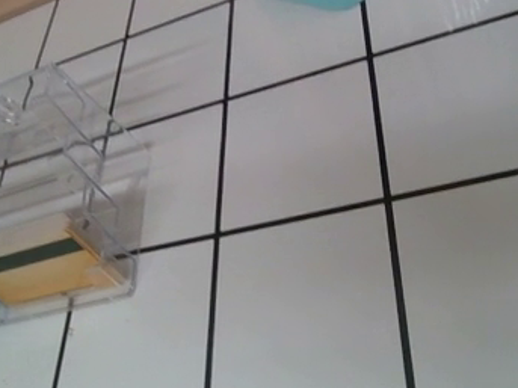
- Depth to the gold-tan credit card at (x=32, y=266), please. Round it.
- 34 cm
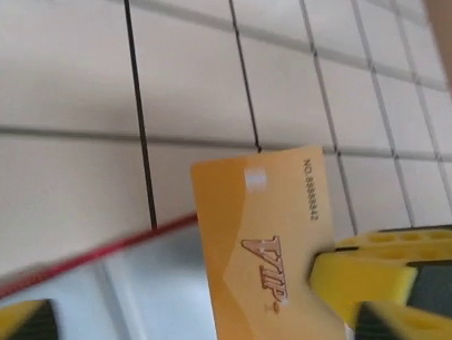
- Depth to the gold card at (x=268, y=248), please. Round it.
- 18 cm
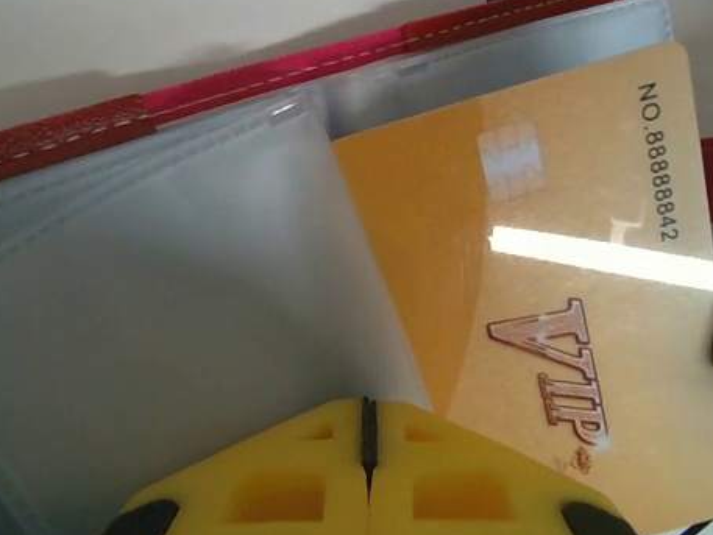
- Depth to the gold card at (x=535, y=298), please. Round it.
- 10 cm
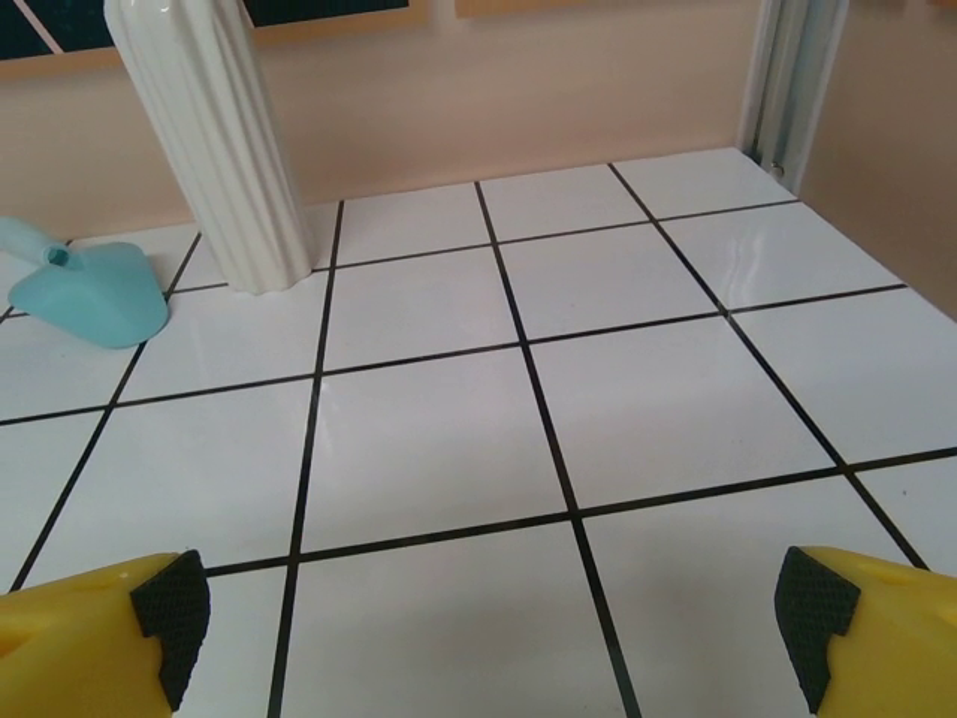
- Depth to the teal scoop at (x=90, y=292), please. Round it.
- 32 cm
